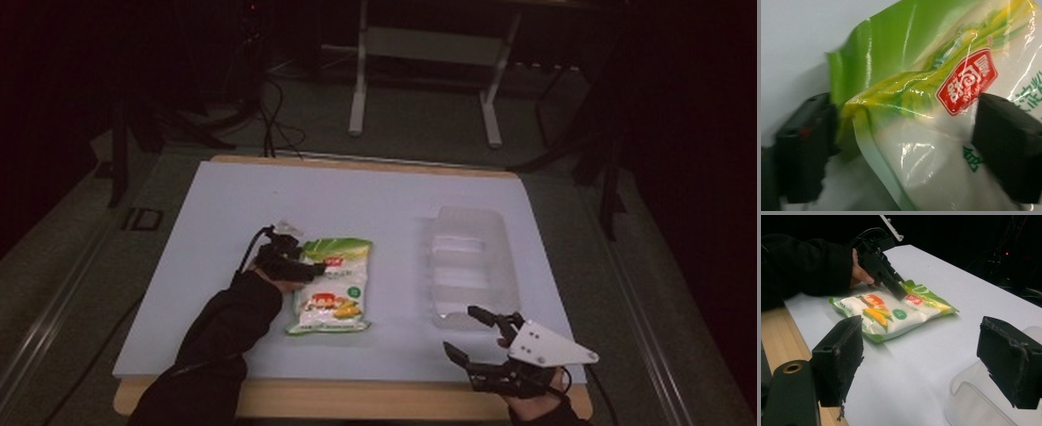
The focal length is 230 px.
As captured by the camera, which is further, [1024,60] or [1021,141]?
[1024,60]

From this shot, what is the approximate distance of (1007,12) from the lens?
0.358 ft

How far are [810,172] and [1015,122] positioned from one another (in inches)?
2.71

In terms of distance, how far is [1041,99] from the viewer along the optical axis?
10.1 cm

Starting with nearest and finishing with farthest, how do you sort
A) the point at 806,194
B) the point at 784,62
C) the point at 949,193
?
the point at 806,194
the point at 949,193
the point at 784,62

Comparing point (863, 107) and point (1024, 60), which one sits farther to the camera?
point (1024, 60)

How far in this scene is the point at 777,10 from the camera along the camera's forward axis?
0.129 metres

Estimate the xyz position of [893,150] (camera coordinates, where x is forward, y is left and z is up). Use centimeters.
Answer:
(8.4, 0.3, -1.6)

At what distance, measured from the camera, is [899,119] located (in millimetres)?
84

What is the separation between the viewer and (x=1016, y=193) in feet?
0.252

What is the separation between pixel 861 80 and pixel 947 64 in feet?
0.116

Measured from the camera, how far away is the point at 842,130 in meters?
0.091

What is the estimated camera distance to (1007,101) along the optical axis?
92 millimetres

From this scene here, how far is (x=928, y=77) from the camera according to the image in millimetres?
91

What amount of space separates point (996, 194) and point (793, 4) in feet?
0.475

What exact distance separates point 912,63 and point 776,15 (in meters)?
0.091

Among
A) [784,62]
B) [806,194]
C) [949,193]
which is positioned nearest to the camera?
[806,194]

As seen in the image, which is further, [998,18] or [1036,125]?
[998,18]

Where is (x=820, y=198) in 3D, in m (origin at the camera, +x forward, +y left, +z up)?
(0.096, 0.034, -0.040)

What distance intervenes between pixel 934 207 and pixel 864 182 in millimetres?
28

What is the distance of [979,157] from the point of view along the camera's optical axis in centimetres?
9.7

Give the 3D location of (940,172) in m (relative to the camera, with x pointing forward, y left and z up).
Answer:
(0.091, -0.015, -0.026)
